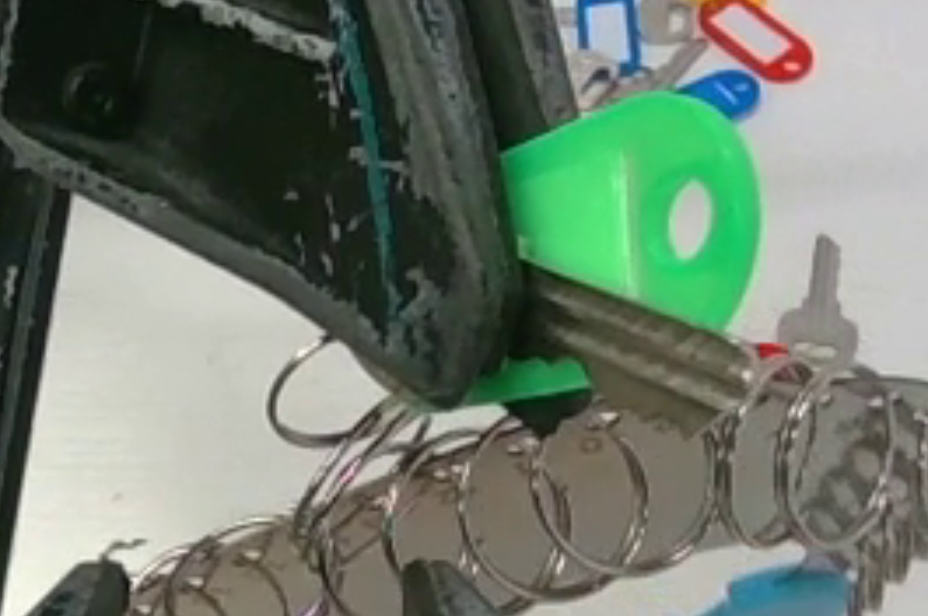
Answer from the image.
Which is closest to the camera between the red-tagged key seen at 740,26 and the thin green plastic key tag seen at 600,183?

Measured from the camera, the closer of the red-tagged key seen at 740,26 and the thin green plastic key tag seen at 600,183 is the thin green plastic key tag.

What gripper opening do I need for the thin green plastic key tag seen at 600,183?

In reality, the thin green plastic key tag seen at 600,183 is 22 millimeters wide.

